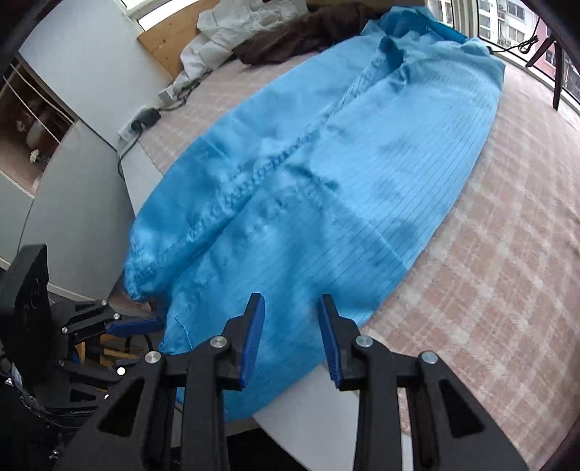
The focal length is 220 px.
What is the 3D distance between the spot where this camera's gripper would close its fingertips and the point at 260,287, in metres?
0.025

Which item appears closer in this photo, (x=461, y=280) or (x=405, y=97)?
(x=461, y=280)

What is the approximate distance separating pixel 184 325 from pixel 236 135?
7.75 inches

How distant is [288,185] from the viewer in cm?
15.3

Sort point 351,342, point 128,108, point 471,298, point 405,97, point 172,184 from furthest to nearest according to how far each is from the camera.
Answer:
point 128,108
point 172,184
point 405,97
point 471,298
point 351,342

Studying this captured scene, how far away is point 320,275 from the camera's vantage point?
0.131 metres

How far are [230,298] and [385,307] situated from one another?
10.6 centimetres

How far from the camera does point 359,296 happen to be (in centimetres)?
12.7

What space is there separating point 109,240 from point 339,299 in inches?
34.72

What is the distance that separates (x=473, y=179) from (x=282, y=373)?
8.96 inches

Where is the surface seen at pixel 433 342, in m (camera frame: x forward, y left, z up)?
(0.114, -0.093, -0.065)

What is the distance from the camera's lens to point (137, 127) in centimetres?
48.3

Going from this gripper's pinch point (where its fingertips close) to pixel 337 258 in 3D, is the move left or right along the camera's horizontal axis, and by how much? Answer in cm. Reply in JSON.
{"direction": "right", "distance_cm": 2.6}

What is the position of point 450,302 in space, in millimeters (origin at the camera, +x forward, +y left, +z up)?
(122, -110, -41)

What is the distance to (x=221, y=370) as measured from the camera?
2.45 inches

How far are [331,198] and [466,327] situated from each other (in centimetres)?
12.9

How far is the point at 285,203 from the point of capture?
5.93 inches

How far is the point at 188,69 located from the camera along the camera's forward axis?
439 millimetres

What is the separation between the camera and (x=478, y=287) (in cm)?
11.7

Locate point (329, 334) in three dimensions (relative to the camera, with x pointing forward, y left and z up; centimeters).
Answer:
(8.3, -1.5, -3.6)

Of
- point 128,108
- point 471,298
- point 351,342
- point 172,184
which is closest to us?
point 351,342

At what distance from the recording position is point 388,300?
0.141 m

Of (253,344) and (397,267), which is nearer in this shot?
(253,344)

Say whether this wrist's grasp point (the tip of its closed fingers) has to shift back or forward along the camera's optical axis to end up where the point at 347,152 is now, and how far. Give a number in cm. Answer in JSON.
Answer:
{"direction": "forward", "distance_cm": 3.1}

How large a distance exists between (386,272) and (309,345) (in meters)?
0.064

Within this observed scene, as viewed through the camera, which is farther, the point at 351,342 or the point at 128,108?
the point at 128,108

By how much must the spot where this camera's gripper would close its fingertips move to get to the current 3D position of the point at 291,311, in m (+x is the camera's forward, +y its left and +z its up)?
(0.001, 0.001, -0.005)
